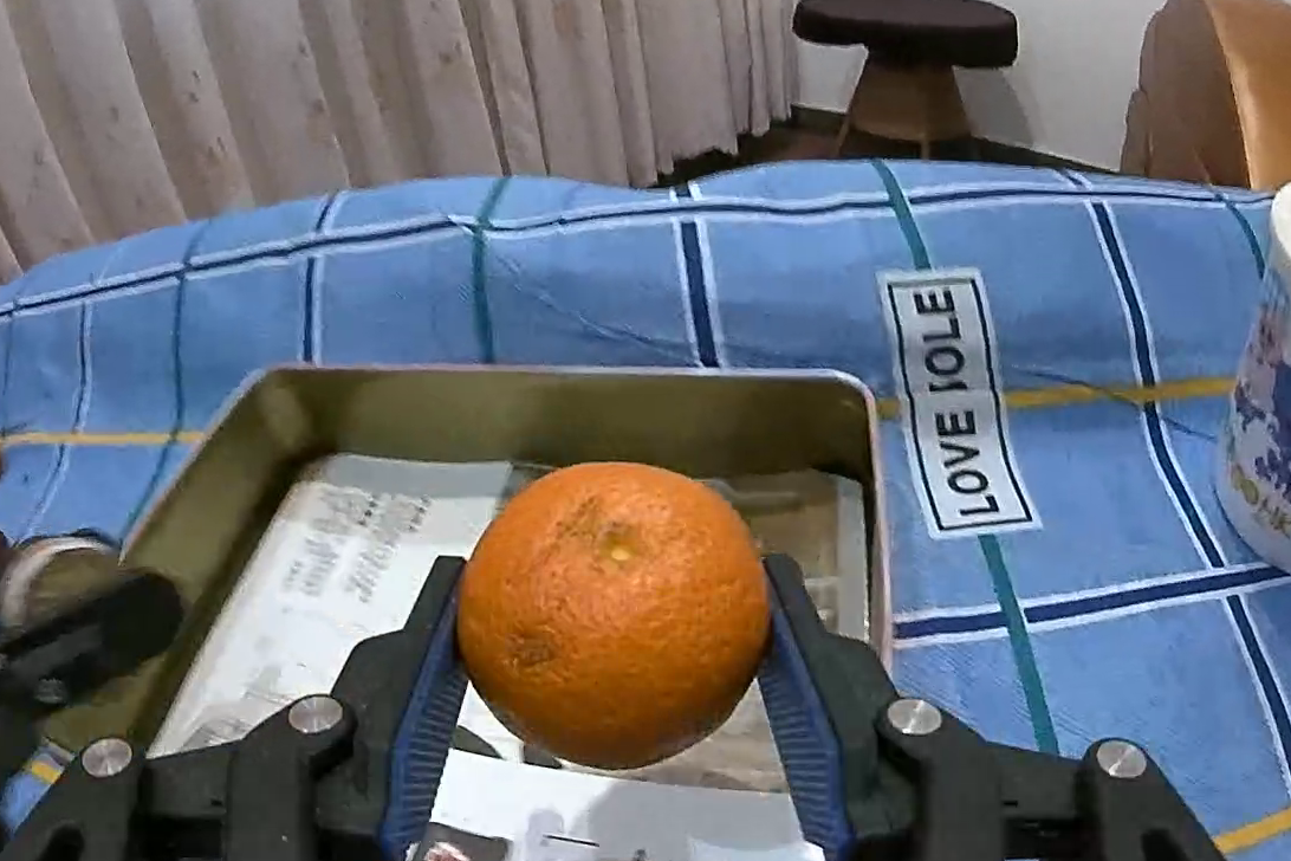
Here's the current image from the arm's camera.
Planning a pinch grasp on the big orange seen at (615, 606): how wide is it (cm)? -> 4.4
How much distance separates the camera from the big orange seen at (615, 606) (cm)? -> 9.2
